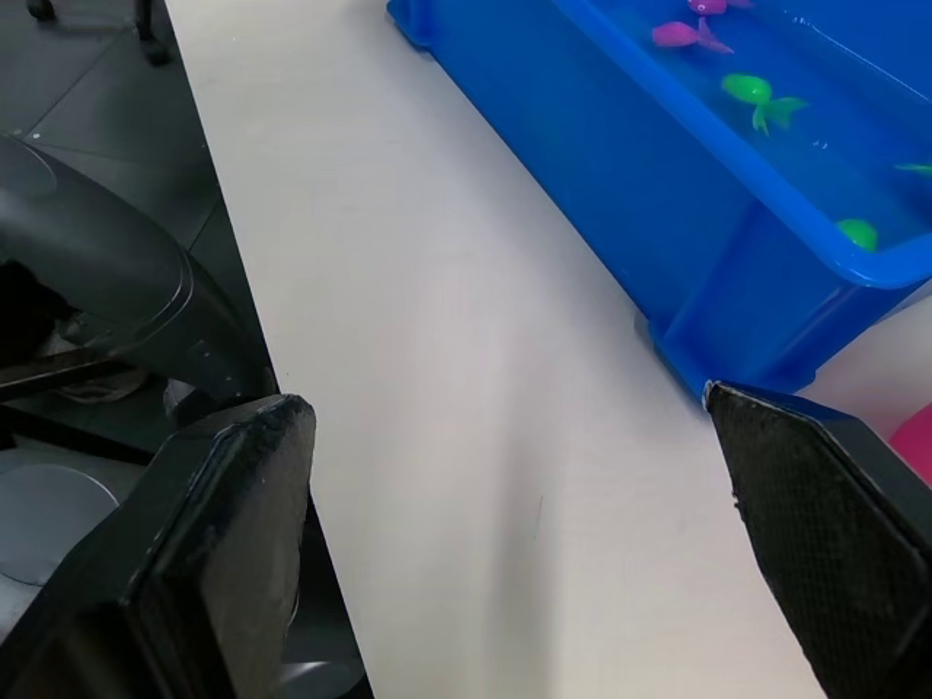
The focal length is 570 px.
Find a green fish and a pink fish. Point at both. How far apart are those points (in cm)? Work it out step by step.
Green fish: at (749, 88), depth ≈ 30.3 cm
Pink fish: at (674, 35), depth ≈ 31.7 cm
Offset in the image plane ≈ 5.0 cm
Depth offset = 31.7 - 30.3 = 1.4 cm
Total distance = √(offset in the image plane² + depth offset²) = √(5.0² + 1.4²) = 5.2 cm
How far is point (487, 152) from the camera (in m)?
0.292
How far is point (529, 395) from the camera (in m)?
0.219
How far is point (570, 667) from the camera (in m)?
0.170
